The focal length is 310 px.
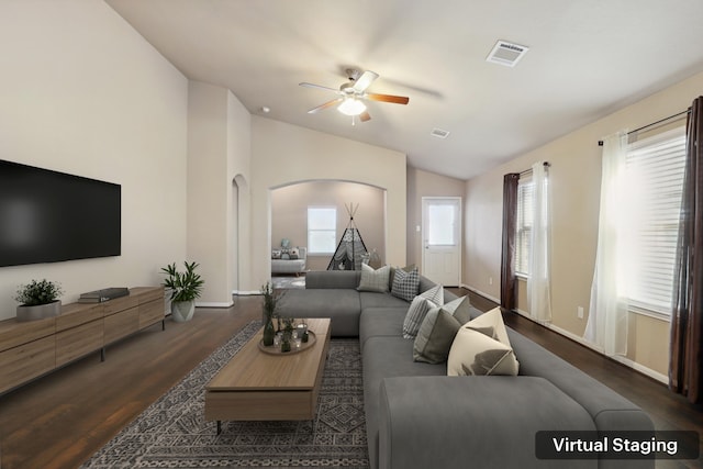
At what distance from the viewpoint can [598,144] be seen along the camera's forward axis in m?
3.27

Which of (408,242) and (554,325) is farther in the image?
(408,242)

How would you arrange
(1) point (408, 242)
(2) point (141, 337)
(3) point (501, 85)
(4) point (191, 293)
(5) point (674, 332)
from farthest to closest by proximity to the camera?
(1) point (408, 242)
(4) point (191, 293)
(2) point (141, 337)
(3) point (501, 85)
(5) point (674, 332)

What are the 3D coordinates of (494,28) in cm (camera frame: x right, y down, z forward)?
(109, -156, 235)

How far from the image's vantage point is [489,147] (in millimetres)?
4797

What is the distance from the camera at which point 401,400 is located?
3.80ft

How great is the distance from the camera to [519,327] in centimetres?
414

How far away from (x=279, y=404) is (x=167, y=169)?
13.9 ft

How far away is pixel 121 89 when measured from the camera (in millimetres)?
3762

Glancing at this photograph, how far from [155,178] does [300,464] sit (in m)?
4.23

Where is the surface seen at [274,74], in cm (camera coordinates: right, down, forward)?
(-107, -222, 430)

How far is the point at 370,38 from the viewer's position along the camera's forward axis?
2.93m

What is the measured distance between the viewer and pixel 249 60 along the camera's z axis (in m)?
4.09

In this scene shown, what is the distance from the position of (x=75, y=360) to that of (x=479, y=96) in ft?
15.4

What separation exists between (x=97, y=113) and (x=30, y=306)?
215cm

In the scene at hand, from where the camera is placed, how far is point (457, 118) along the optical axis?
4062 millimetres

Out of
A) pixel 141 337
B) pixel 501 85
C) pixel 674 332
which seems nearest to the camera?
pixel 674 332

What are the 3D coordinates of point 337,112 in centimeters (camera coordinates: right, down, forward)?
(-23, -201, 513)

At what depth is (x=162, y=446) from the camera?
182cm

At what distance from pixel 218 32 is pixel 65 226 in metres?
2.64

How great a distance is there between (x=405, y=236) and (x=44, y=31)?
5710 mm

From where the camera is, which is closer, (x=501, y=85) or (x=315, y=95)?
(x=501, y=85)

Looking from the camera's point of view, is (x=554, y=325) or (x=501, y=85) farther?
(x=554, y=325)
